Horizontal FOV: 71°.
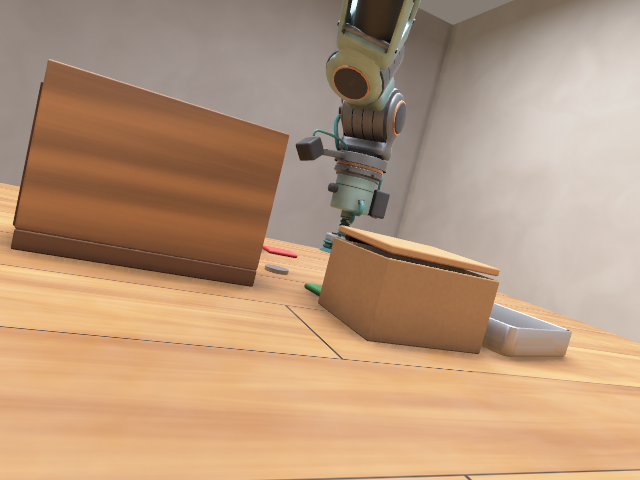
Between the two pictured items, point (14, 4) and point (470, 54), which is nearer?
point (14, 4)

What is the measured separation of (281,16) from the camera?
319.0 cm

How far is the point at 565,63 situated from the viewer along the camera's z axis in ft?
8.70

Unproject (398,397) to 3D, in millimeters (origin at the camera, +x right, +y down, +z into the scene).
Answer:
(52, 105, 300)

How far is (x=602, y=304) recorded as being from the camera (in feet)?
7.17

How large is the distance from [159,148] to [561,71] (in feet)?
9.40

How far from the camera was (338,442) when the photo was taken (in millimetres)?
223

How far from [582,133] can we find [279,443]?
2.76m

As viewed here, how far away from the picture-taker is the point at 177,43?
2963 mm

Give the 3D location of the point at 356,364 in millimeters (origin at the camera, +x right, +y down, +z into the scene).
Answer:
(28, 95, 345)

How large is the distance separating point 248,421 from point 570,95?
2920 millimetres

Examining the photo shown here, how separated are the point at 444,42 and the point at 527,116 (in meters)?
1.27

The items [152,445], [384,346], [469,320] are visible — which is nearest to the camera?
[152,445]

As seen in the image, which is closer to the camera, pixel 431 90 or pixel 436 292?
pixel 436 292

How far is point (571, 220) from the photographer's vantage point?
241.9 cm

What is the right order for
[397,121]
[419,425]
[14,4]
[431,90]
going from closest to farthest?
[419,425]
[397,121]
[14,4]
[431,90]

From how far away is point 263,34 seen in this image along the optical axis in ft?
10.38

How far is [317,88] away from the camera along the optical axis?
3.38 meters

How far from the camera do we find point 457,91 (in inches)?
138.18

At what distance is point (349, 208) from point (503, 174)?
2.64 meters

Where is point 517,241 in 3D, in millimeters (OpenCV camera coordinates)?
(1187, 9, 2713)

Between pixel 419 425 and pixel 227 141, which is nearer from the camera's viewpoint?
pixel 419 425

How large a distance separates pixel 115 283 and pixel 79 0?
119.24 inches
